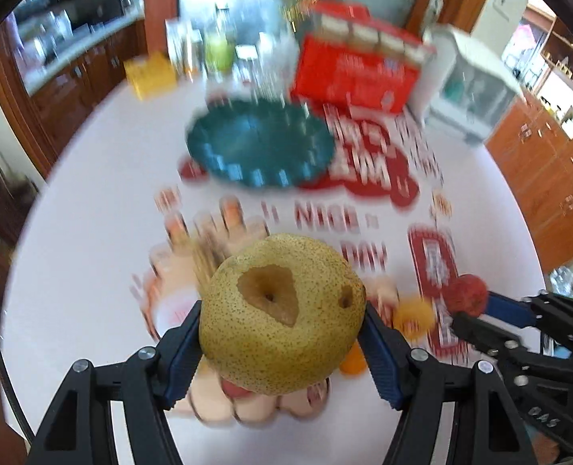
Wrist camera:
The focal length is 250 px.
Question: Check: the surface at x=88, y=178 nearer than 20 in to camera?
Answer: yes

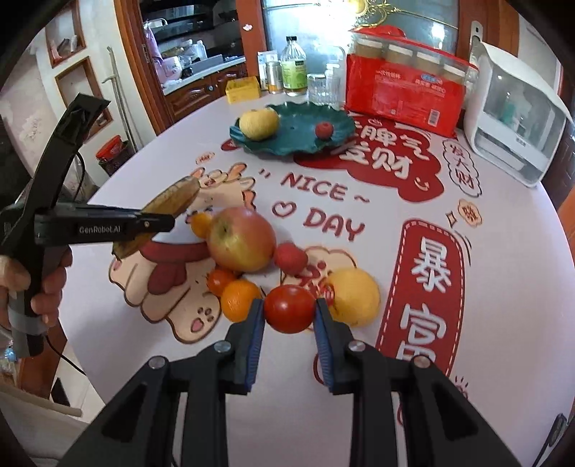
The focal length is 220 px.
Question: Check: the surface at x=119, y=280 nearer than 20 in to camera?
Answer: yes

